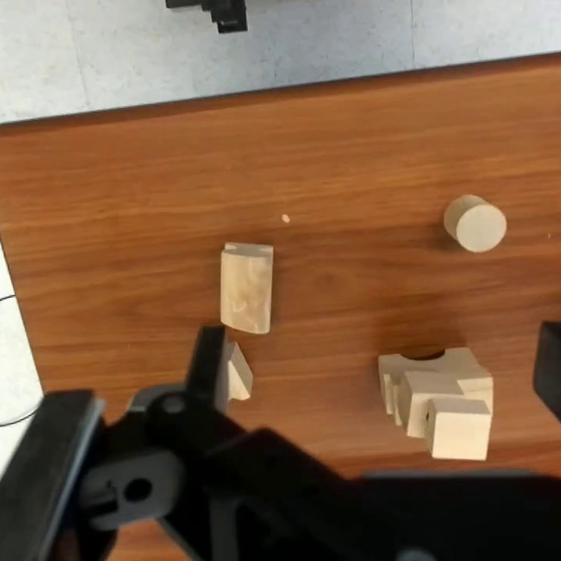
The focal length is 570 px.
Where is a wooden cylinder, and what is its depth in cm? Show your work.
Pixel: (473, 219)
Edge pixels: (448, 206), (500, 241)
Size in pixels = √((500 - 448)² + (241 - 206)²) = 63 px
Physical size ≈ 3.8 cm
Depth = focal length × physical size / size in pixels = 570 × 3.8 / 63 = 34.4 cm
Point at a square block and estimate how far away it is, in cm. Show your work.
Pixel: (460, 418)
Edge pixels: (426, 426), (490, 429)
Size in pixels = √((490 - 426)² + (429 - 426)²) = 64 px
Physical size ≈ 3.4 cm
Depth = focal length × physical size / size in pixels = 570 × 3.4 / 64 = 30.3 cm
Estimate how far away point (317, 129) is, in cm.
35.1
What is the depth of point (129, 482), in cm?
11.2
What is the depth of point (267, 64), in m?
1.084
